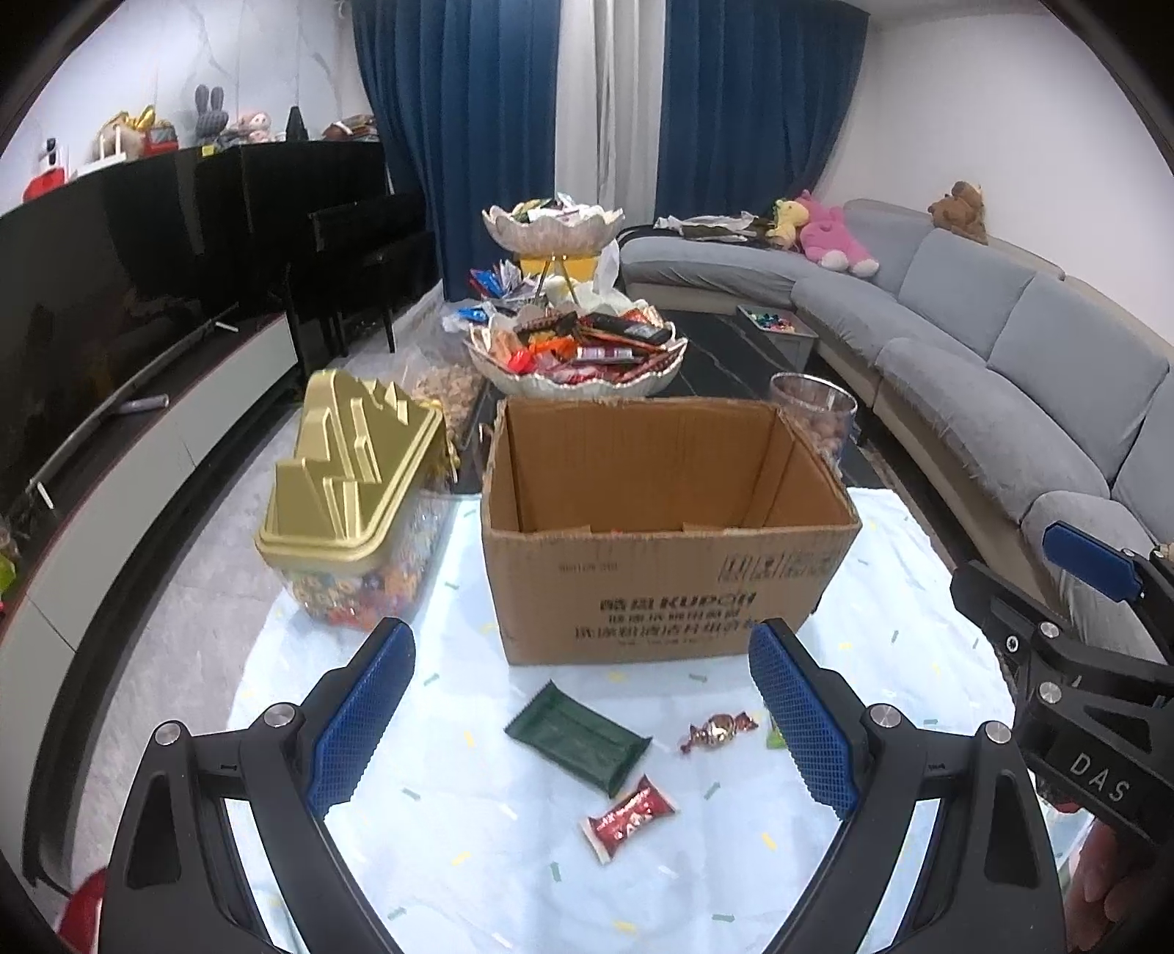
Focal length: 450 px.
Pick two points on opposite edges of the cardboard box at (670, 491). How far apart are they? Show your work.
Physical span ≈ 20.3 cm
Edges: (670, 399), (670, 658)
Span in pixels = 658 - 399 = 259 px
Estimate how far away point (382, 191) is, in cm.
206.1
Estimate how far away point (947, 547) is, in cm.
95.8
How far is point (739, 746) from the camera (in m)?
0.281
